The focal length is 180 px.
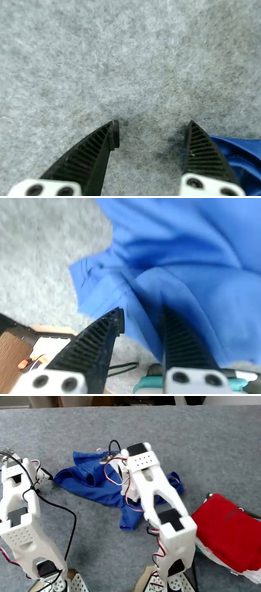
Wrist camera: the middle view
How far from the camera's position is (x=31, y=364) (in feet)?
0.910

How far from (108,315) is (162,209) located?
74mm

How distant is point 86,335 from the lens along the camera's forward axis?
0.345ft

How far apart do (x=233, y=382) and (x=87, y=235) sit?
232 millimetres

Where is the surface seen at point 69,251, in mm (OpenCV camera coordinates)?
(-52, -36, 163)

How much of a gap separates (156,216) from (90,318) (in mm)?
147

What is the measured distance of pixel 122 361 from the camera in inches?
10.60

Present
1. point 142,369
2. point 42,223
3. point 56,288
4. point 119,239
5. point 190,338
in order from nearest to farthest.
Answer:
point 190,338 → point 119,239 → point 42,223 → point 56,288 → point 142,369

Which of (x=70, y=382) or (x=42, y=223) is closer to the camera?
(x=70, y=382)

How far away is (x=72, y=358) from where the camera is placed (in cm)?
9.0

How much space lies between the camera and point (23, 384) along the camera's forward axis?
0.073 m

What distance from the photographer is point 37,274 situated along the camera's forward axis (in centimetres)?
19.0

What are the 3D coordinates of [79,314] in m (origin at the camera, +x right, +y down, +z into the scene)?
(-0.058, 0.025, 0.220)

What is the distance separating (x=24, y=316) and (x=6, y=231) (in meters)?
0.121

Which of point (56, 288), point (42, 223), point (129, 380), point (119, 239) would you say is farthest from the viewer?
point (129, 380)

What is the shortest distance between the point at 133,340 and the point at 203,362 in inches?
5.95

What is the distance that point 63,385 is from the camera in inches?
2.93

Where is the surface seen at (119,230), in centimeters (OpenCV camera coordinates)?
(-0.6, -4.2, 12.6)

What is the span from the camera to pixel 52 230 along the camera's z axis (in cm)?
15.3

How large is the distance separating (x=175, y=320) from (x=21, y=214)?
0.145m

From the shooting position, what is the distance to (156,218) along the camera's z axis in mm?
112

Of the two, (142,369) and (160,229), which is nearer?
(160,229)

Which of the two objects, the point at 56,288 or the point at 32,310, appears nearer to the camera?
the point at 56,288
